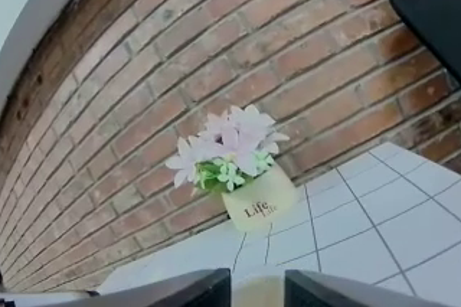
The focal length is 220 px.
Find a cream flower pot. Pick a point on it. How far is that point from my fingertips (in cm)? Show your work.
Where the fingertips would meet: pixel (236, 269), depth: about 10.7 cm
Cream flower pot: pixel (254, 206), depth: about 34.0 cm
Forward = object depth - fingertip depth = 34.0 - 10.7 = 23.3 cm
Right of the fingertips: about 1.4 cm
Down from the fingertips: about 0.9 cm
Distance = sqrt(forward^2 + right^2 + down^2) = sqrt(23.3^2 + 1.4^2 + 0.9^2) = 23.4 cm
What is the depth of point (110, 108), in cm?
47.5
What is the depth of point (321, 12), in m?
0.351
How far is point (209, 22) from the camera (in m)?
0.388
